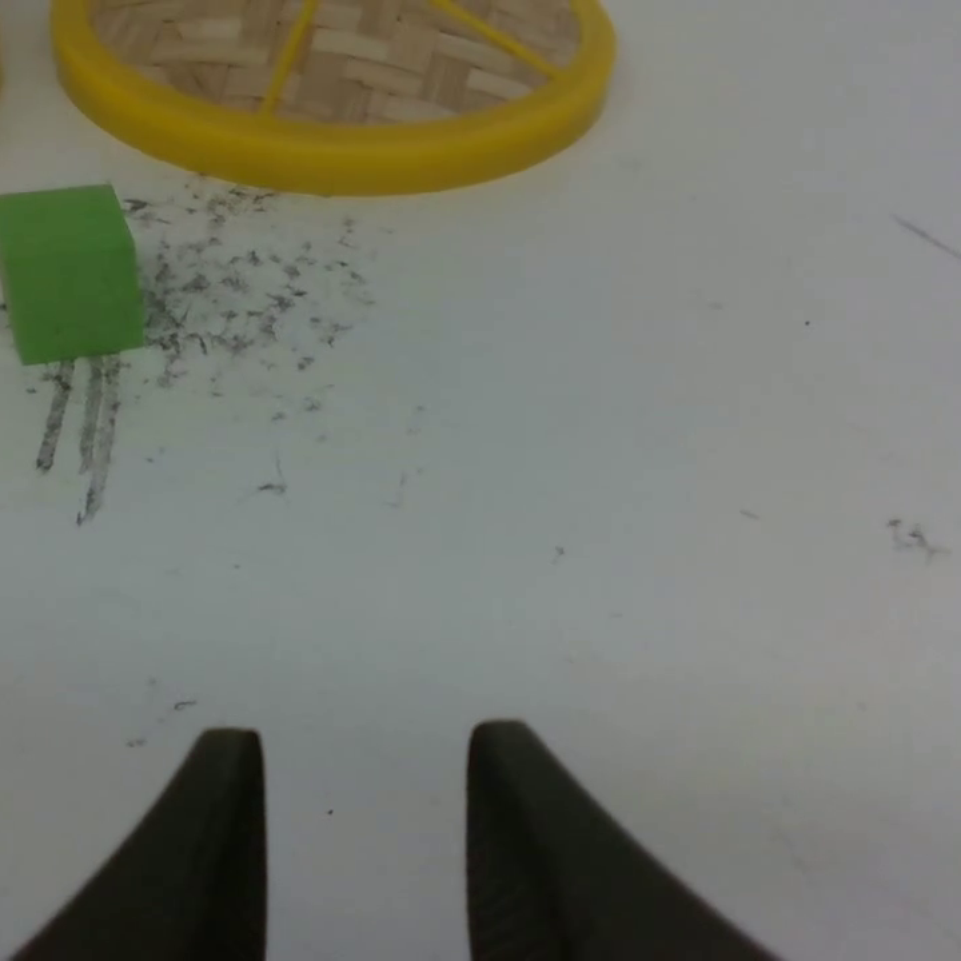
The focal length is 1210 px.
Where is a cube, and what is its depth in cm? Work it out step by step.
Position in the image: (62, 235)
Opposite edges: (56, 190), (80, 356)
Size in the image = √((80 - 56)² + (356 - 190)²) = 168 px
True size ≈ 4.6 cm
Distance from the camera = focal length · true size / size in the image = 1210 · 4.6 / 168 = 33.1 cm
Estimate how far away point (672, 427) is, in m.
0.335
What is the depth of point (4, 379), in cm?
33.6
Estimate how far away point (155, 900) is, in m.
0.084
